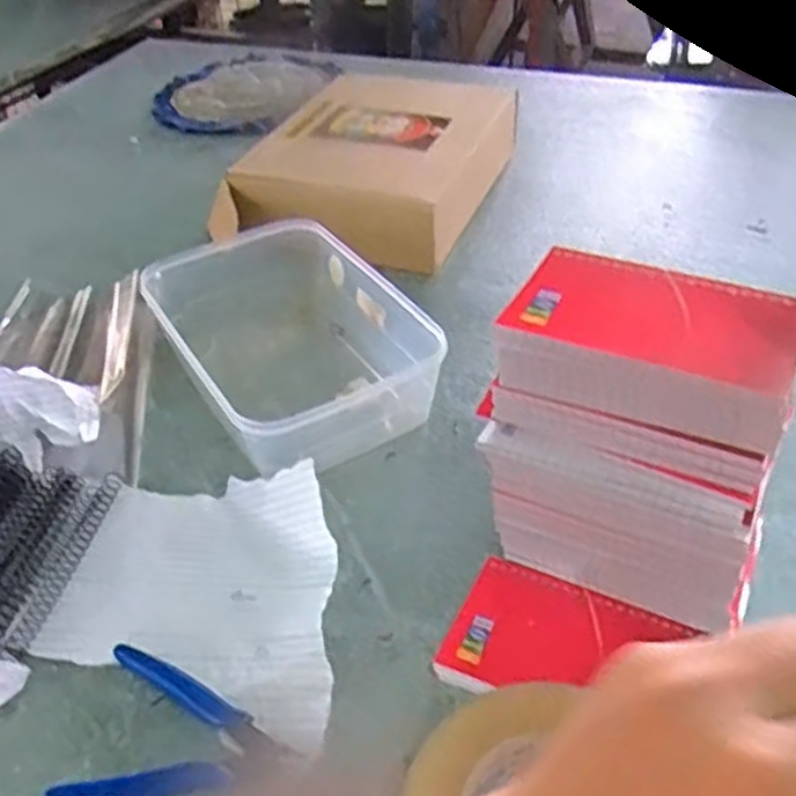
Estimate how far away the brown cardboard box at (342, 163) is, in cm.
86.5
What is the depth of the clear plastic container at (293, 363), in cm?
64.3
